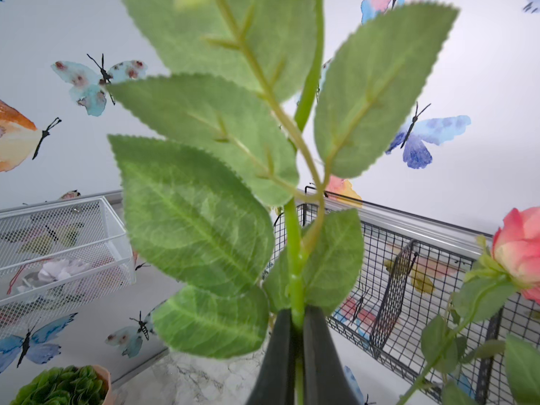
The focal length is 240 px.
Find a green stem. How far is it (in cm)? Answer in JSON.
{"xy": [297, 298], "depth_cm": 8.1}
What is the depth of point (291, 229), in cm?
7.7
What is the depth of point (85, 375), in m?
0.432
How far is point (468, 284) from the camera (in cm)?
24.7
